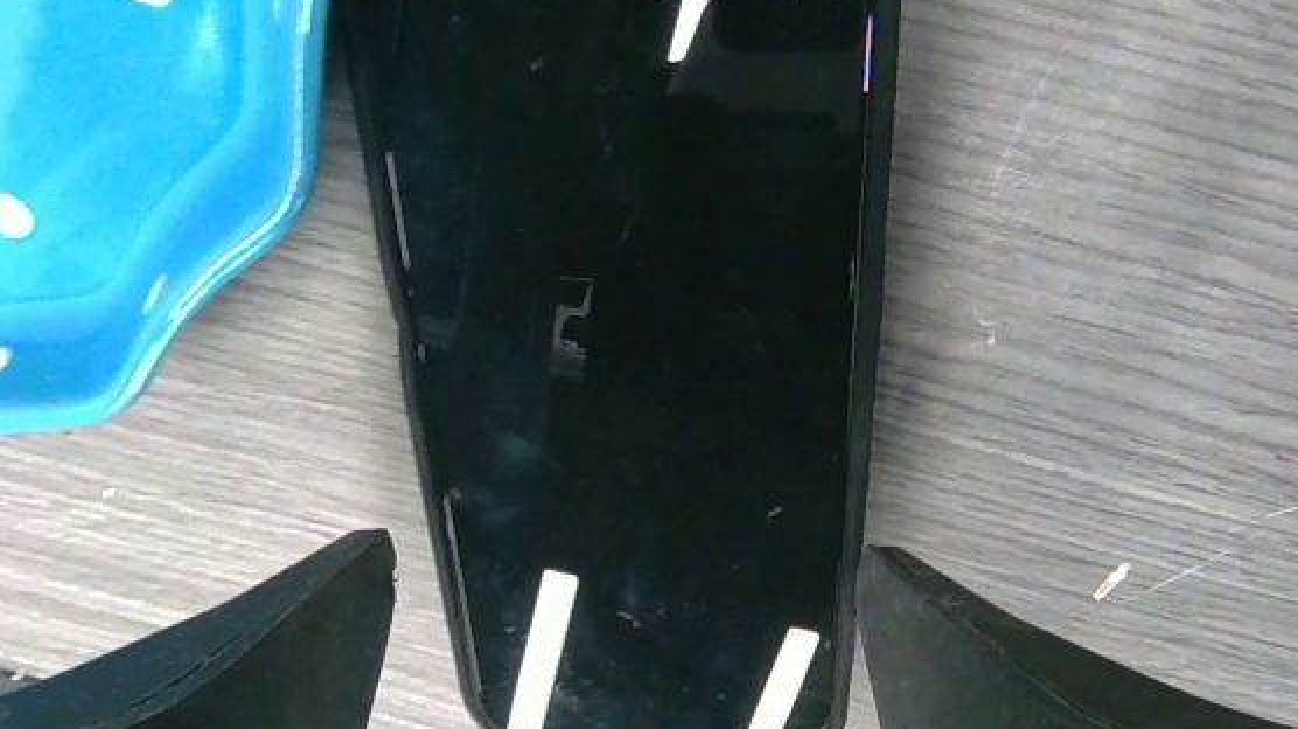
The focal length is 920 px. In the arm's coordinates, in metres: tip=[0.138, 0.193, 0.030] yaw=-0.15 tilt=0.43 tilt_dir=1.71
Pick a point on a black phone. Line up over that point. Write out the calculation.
Black phone: pixel (626, 101)
Where the gripper would land: (631, 526)
Error right in the picture ~ 0.000 m
Error up in the picture ~ 0.070 m
Picture right, in the arm's axes = (cos(yaw), sin(yaw)) = (cos(-0.15), sin(-0.15)) = (0.989, -0.149)
Picture up, in the arm's axes = (-sin(yaw), cos(yaw)) = (0.149, 0.989)
Move = error right * picture right + error up * picture up = 0.000 * (0.989, -0.149) + 0.070 * (0.149, 0.989) = (0.010, 0.069) m
New position = tip + move = (0.138, 0.193) + (0.010, 0.069) = (0.148, 0.262) m
Distance to move = sqrt(0.010**2 + 0.069**2) = 0.070 m
Lined up to begin with (within 0.02 m)? 0.070 >= 0.02, so no
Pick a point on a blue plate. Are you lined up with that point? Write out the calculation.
Blue plate: pixel (108, 54)
Where the gripper would land: (631, 526)
Error right in the picture ~ -0.076 m
Error up in the picture ~ 0.075 m
Picture right, in the arm's axes = (cos(yaw), sin(yaw)) = (cos(-0.15), sin(-0.15)) = (0.989, -0.149)
Picture up, in the arm's axes = (-sin(yaw), cos(yaw)) = (0.149, 0.989)
Move = error right * picture right + error up * picture up = -0.076 * (0.989, -0.149) + 0.075 * (0.149, 0.989) = (-0.064, 0.085) m
New position = tip + move = (0.138, 0.193) + (-0.064, 0.085) = (0.074, 0.278) m
Distance to move = sqrt((-0.064)**2 + 0.085**2) = 0.106 m
Lined up (within 0.02 m)? 0.106 >= 0.02, so no
